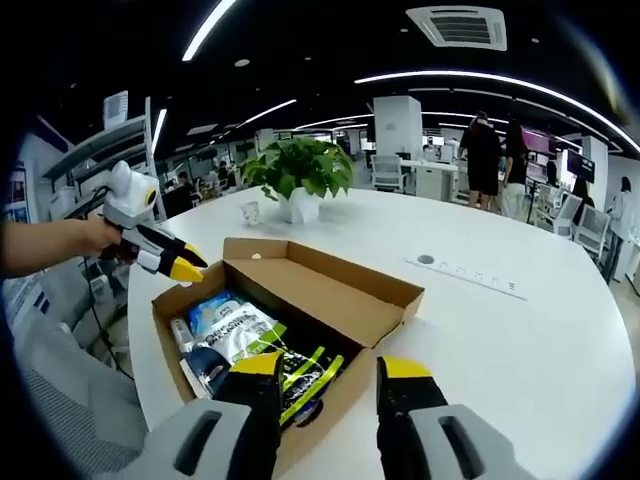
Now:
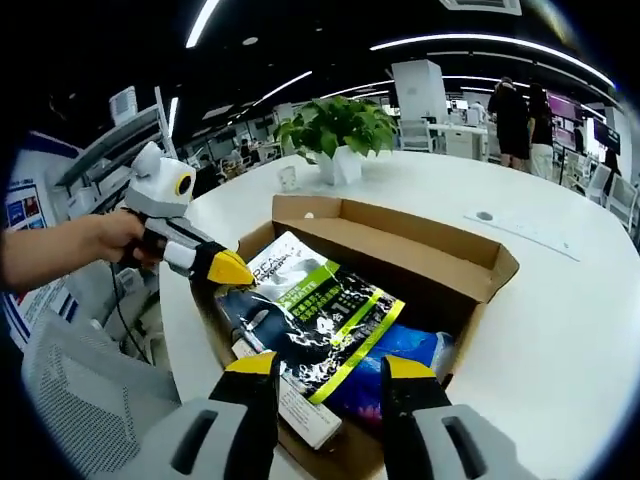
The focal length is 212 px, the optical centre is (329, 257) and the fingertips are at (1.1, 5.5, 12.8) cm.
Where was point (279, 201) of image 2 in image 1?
[229, 243]
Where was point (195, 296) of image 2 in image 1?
[155, 316]
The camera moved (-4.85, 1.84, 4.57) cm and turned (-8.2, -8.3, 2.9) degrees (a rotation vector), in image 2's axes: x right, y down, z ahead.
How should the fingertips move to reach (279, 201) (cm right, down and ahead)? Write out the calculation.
Same point in image 1: (229, 243)
Lens distortion: too large to triangulate
Depth by eye ≈ 31.4 cm
Right of the camera ≈ -7.7 cm
Down from the camera ≈ -8.7 cm
Offset = (right, down, depth) − fingertips = (-7.7, -8.7, 31.4) − (1.1, 5.5, 12.8) = (-8.8, -14.2, 18.6) cm
Between the fingers? no
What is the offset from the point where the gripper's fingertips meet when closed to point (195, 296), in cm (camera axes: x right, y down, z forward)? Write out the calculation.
Same point in image 1: (155, 316)
Lens distortion: too large to triangulate
Depth by eye ≈ 20.6 cm
Right of the camera ≈ -15.4 cm
Down from the camera ≈ 4.5 cm
Offset = (right, down, depth) − fingertips = (-15.4, 4.5, 20.6) − (1.1, 5.5, 12.8) = (-16.5, -1.0, 7.8) cm
Between the fingers? no
